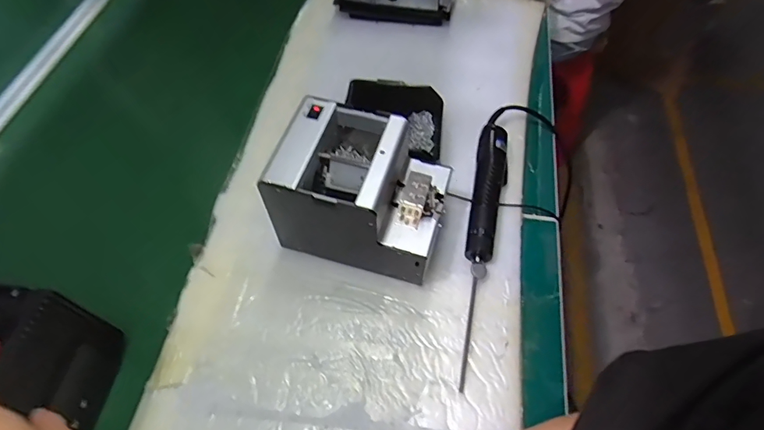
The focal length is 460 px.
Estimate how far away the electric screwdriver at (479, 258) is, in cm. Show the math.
Edge pixels: (497, 126), (462, 391)
Actual size across the line of sight ≈ 32.6 cm
Apparent size = √((497 − 462)² + (391 − 126)²) = 267 px
Depth = focal length × actual size / apparent size = 460 × 32.6 / 267 = 56.2 cm
